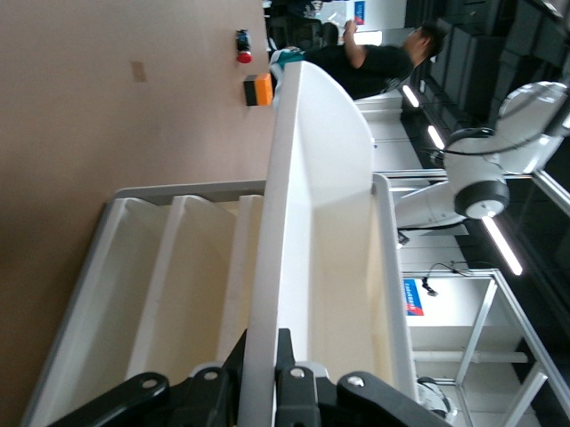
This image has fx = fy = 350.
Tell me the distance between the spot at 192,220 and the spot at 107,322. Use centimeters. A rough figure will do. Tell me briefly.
It comes to 12 centimeters.
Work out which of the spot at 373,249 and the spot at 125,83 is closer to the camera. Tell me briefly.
Closer: the spot at 373,249
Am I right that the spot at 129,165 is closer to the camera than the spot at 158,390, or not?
no
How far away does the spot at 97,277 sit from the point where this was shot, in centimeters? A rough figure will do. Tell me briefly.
It's about 31 centimeters away.
